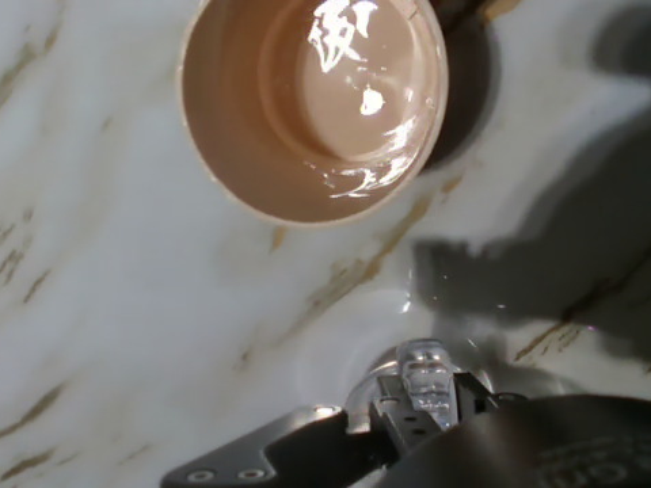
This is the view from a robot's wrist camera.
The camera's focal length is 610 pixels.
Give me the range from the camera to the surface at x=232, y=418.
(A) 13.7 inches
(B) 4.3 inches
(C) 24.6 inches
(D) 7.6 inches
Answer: A
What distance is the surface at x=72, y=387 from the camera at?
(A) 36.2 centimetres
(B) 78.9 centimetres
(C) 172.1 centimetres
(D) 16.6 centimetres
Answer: A
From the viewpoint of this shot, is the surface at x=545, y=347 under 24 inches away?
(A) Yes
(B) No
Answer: A
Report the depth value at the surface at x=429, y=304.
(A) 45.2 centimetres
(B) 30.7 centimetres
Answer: B
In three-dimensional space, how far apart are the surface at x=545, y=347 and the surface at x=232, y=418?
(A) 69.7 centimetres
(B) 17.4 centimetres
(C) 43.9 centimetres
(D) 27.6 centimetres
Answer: B
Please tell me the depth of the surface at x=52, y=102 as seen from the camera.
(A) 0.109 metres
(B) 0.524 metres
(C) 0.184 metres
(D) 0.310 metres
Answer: D
